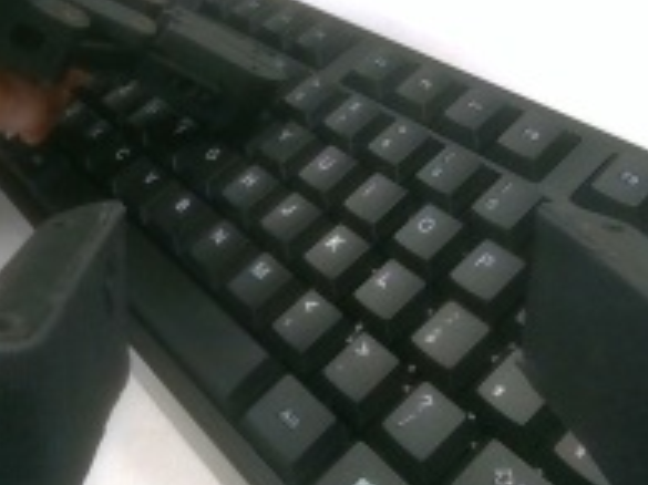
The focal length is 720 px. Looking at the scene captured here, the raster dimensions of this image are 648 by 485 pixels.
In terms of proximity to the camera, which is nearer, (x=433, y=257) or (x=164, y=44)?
(x=433, y=257)

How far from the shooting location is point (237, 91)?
218 mm

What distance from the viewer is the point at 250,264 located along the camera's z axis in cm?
19.3

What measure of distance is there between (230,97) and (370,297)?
0.08 meters

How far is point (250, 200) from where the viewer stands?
0.678 feet

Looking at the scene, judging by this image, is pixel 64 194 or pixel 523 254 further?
pixel 64 194

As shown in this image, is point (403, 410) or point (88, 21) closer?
point (403, 410)

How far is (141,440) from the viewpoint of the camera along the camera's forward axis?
191 mm

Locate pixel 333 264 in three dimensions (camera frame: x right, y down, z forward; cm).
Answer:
(0.2, 0.5, 18.6)

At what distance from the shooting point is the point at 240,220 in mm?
207

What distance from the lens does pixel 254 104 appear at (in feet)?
0.74

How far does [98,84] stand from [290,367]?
5.63 inches

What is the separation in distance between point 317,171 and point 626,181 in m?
0.08

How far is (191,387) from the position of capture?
181mm

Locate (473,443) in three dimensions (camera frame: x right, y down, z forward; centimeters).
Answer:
(3.0, 4.1, 15.5)

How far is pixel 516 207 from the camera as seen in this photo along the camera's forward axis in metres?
0.18

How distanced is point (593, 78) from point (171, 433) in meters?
0.17

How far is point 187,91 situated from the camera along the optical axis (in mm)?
220

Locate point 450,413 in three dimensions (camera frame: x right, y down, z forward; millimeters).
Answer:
(26, 36, 157)

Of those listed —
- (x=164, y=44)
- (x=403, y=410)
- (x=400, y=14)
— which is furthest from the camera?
(x=400, y=14)

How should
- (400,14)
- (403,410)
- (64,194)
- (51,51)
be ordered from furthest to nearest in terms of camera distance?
1. (400,14)
2. (64,194)
3. (51,51)
4. (403,410)

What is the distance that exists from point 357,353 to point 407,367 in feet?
0.04
